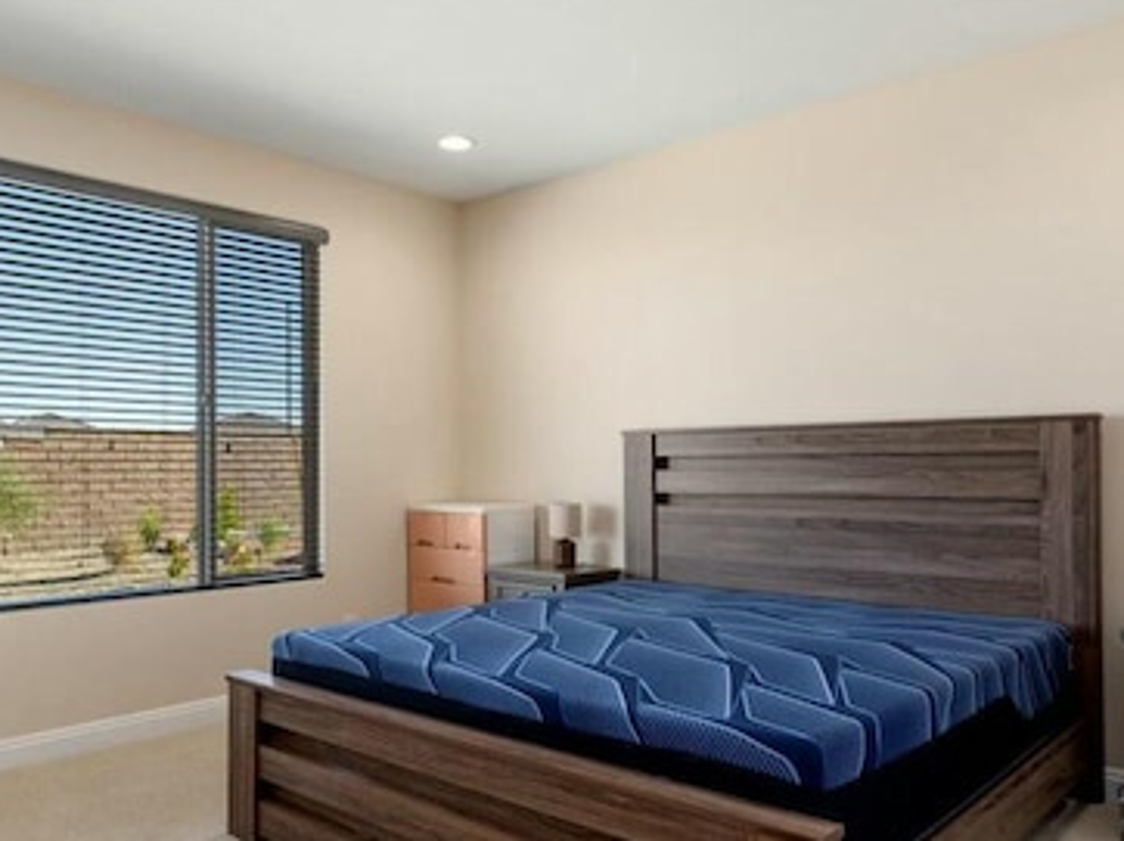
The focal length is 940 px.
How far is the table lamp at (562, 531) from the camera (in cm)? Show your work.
Endpoints: (563, 501), (563, 570)
Actual size ~ 33.3 cm
Size in pixels = 570 - 501 = 69 px
Distance = focal length * actual size / size in pixels = 940 * 33.3 / 69 = 453.7 cm
